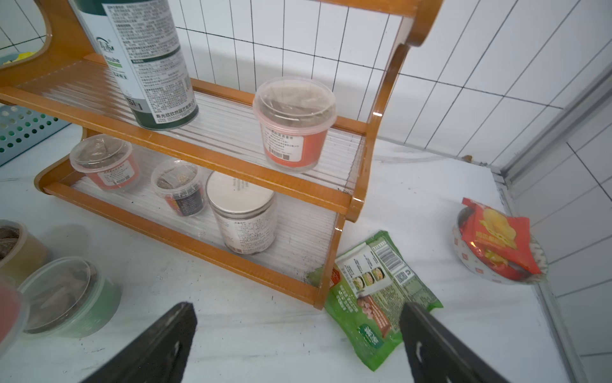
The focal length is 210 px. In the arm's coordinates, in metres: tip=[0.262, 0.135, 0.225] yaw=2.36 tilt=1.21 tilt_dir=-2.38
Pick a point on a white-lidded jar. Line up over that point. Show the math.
White-lidded jar: pixel (243, 204)
Going straight down, the gripper lands at: (287, 370)
Error right in the image ≈ -0.060 m
Error up in the image ≈ 0.128 m
Image right, in the arm's axes = (cos(yaw), sin(yaw)) = (cos(2.36), sin(2.36)) = (-0.710, 0.704)
Image up, in the arm's axes = (-sin(yaw), cos(yaw)) = (-0.704, -0.710)
Move = error right × image right + error up × image up = -0.060 × (-0.710, 0.704) + 0.128 × (-0.704, -0.710) = (-0.048, -0.133) m
Target = tip + move = (0.262, 0.135) + (-0.048, -0.133) = (0.214, 0.002) m
Length of the move = √((-0.048)² + (-0.133)²) = 0.141 m
Lined up already (within 0.02 m)? 0.141 ≥ 0.02, so no
